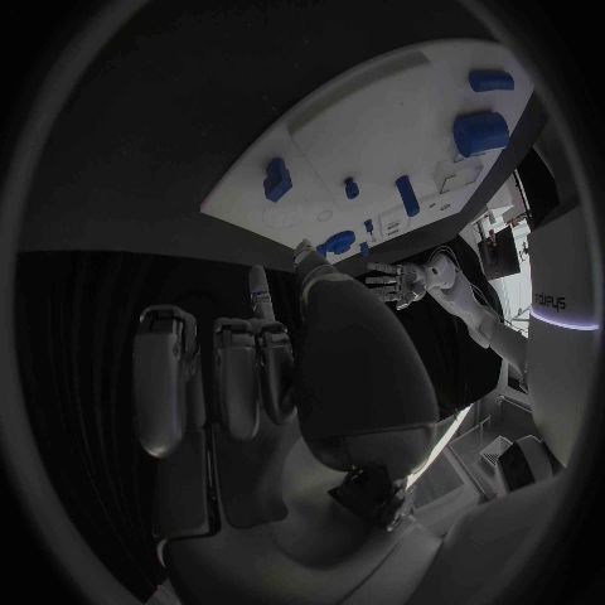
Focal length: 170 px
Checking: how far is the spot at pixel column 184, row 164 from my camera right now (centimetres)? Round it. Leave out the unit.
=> 11
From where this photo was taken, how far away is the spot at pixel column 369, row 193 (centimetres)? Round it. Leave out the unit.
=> 18
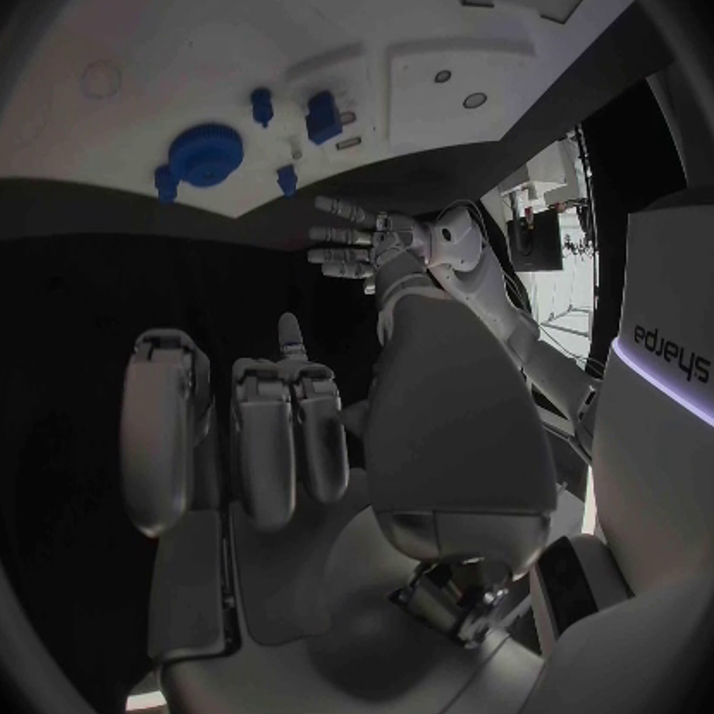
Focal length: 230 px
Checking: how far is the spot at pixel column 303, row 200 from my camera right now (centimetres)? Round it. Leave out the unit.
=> 33
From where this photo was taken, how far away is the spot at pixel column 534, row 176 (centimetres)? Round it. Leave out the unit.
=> 97
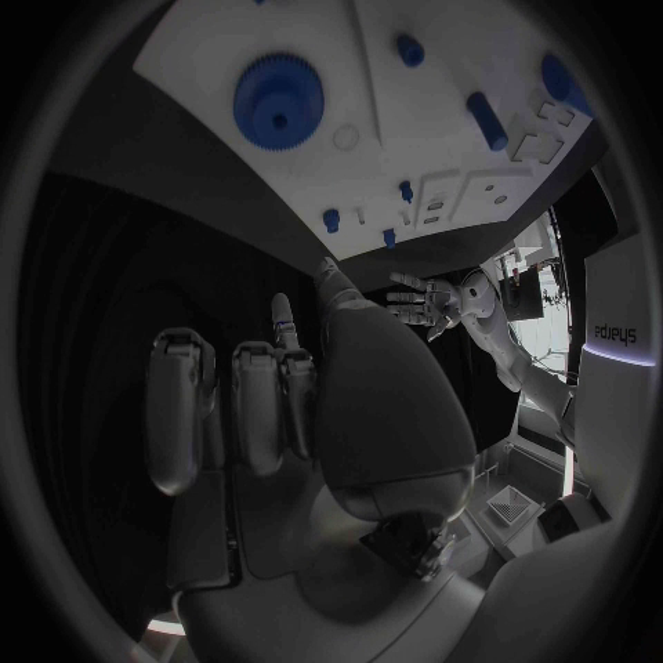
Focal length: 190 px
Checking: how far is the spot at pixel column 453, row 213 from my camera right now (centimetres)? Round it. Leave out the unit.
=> 23
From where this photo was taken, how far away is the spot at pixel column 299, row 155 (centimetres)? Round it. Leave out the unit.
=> 14
